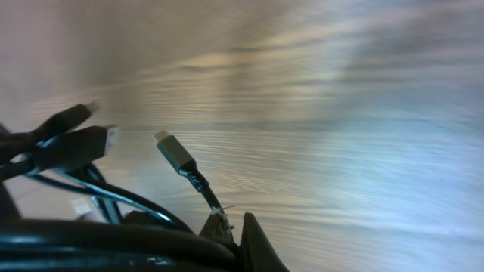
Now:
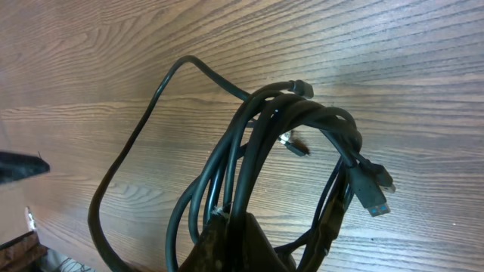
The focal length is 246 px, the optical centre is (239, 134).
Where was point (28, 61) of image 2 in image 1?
[18, 53]
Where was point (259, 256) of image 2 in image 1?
on the gripper
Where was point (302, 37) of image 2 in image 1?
out of view
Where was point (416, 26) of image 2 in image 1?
out of view
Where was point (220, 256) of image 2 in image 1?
on the gripper
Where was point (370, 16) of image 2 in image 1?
out of view
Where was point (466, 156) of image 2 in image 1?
out of view
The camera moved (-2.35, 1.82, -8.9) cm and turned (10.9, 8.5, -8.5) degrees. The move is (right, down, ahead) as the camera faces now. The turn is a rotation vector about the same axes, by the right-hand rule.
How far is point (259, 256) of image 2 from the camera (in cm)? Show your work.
Match in image 1: it moves with the camera, so can't triangulate
Depth by eye ≈ 6.2 cm
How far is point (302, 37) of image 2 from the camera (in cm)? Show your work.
Match in image 1: out of view, so can't triangulate
Depth by eye ≈ 26.1 cm
